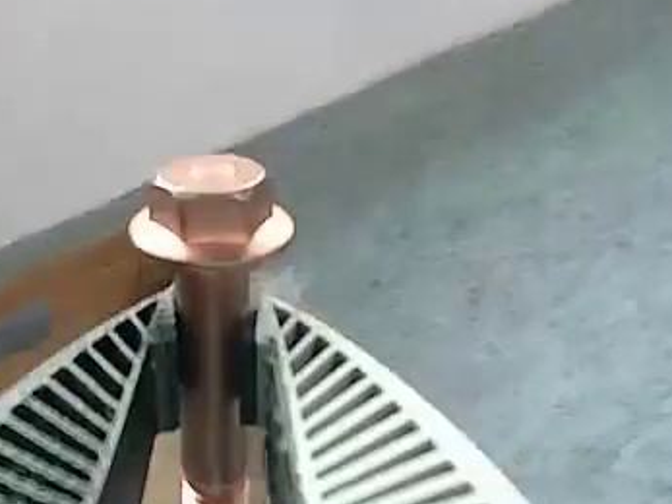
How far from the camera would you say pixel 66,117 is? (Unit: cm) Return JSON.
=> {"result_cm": 48.4}
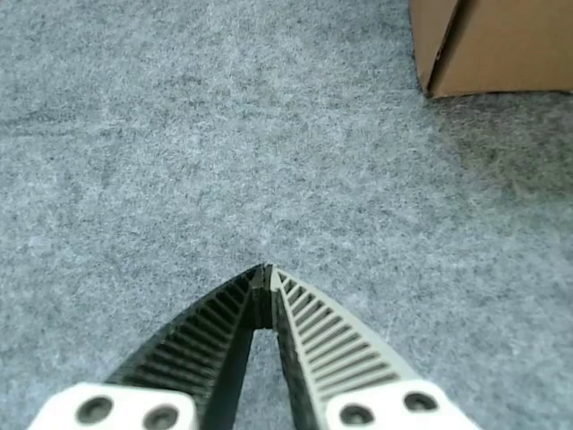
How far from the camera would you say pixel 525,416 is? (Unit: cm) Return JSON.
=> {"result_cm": 12.1}
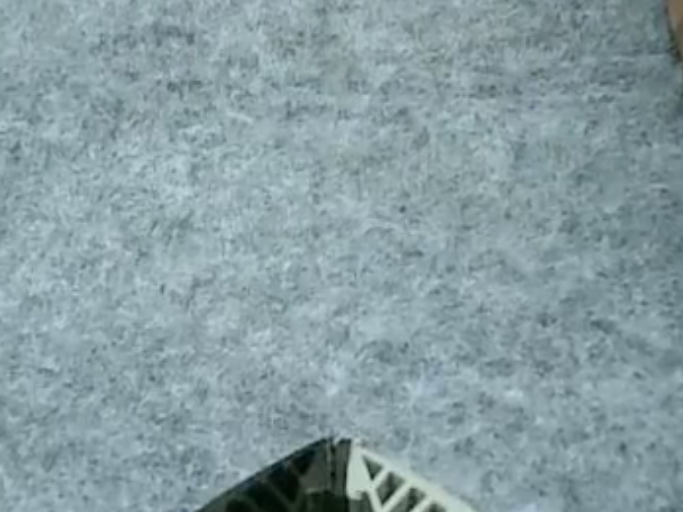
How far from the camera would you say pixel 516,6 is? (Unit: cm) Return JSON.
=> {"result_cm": 15.9}
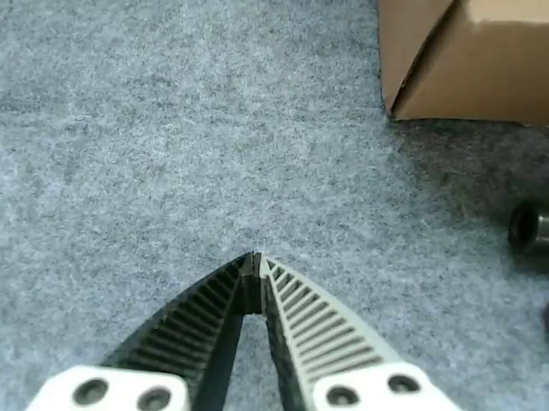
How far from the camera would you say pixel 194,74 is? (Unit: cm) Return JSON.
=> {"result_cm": 15.1}
